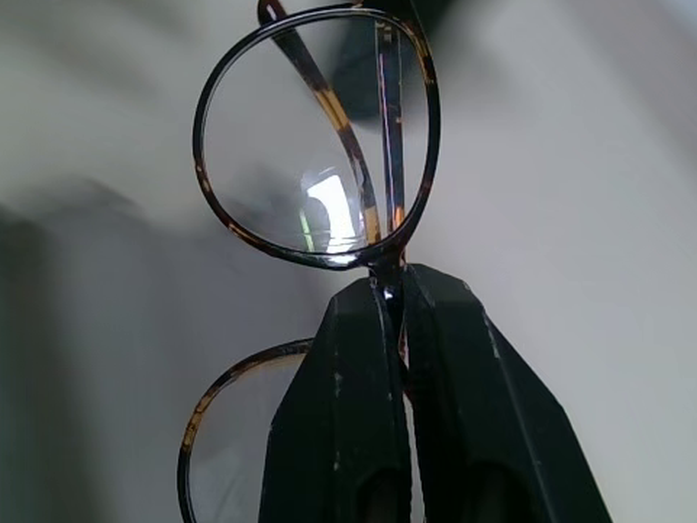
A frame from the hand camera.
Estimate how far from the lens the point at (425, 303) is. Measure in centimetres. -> around 8.0 centimetres
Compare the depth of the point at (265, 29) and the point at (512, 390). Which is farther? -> the point at (265, 29)
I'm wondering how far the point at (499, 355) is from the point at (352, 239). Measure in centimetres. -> around 4.4 centimetres
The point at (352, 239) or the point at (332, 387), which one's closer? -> the point at (332, 387)
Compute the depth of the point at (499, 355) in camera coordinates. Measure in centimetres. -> around 7.1 centimetres
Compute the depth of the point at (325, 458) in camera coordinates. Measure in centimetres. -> around 6.1 centimetres
